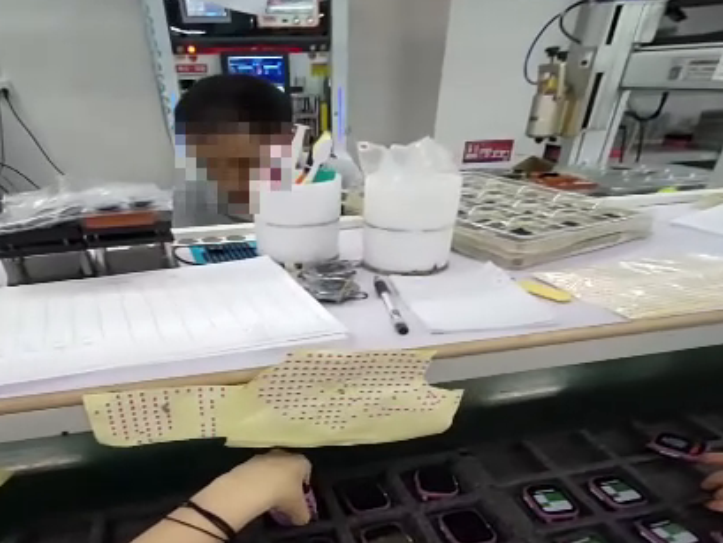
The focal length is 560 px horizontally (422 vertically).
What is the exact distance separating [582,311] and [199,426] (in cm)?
32.4

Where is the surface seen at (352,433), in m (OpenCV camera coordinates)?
(-0.007, 0.171, 0.425)

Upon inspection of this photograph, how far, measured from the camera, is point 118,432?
0.354 metres

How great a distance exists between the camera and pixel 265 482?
0.371 metres

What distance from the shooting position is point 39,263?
0.607m

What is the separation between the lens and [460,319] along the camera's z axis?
45.0 centimetres

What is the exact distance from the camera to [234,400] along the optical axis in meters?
0.370

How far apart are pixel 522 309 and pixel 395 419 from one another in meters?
0.157

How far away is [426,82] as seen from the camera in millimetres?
3438

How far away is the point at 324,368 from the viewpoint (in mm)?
383

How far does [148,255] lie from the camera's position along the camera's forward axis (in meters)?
0.647

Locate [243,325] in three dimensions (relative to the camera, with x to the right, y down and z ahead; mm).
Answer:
(-89, 55, 419)

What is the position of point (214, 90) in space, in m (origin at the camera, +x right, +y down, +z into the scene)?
(-0.236, -0.363, 0.987)

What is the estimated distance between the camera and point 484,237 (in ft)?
2.036
